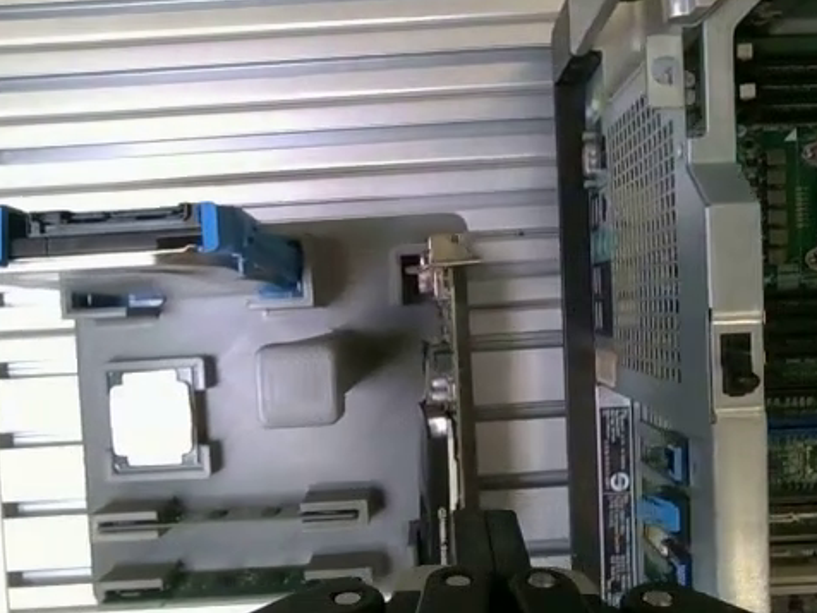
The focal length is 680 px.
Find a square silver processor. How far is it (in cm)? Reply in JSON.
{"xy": [153, 395], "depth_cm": 36.0}
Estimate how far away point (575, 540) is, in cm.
36.5
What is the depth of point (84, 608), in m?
0.384
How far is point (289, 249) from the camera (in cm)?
31.6
